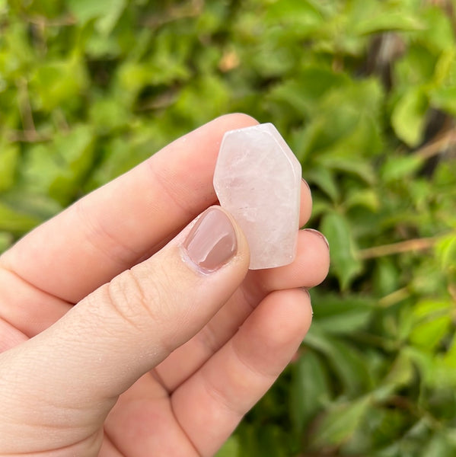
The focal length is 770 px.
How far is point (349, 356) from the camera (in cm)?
18.6
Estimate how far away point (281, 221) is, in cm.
14.8
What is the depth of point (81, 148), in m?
0.204
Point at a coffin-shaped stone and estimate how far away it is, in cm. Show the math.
Pixel: (261, 192)
Opposite edges: (246, 128), (278, 265)
Size in the image = √((278 − 246)² + (265 − 128)²) = 141 px
Real size ≈ 2.7 cm
Depth = focal length × real size ÷ size in the image = 770 × 2.7 ÷ 141 = 14.7 cm
